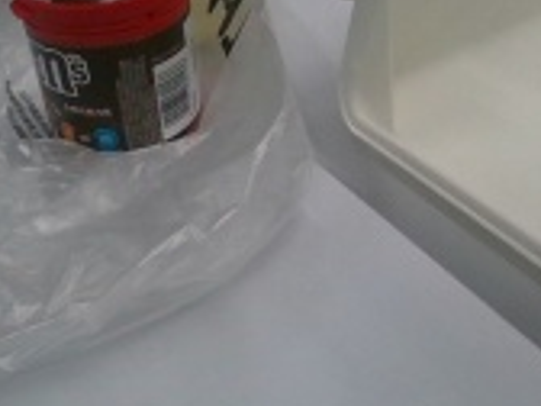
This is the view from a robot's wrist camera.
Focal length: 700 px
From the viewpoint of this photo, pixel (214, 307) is 22.9 cm away.
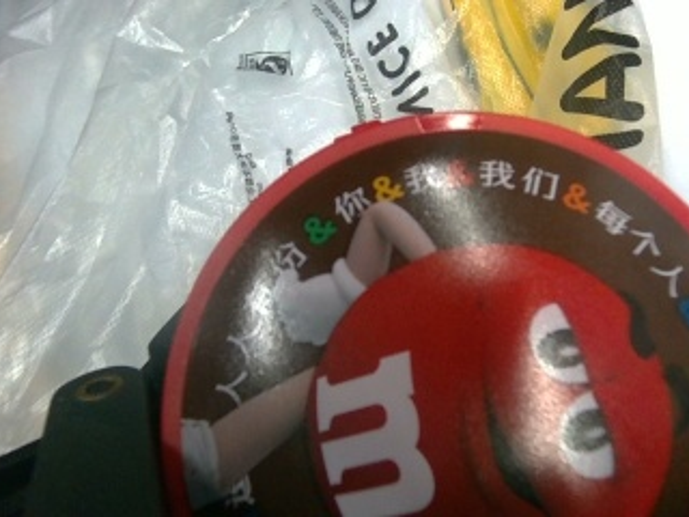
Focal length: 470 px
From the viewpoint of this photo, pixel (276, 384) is 6.4 cm away.
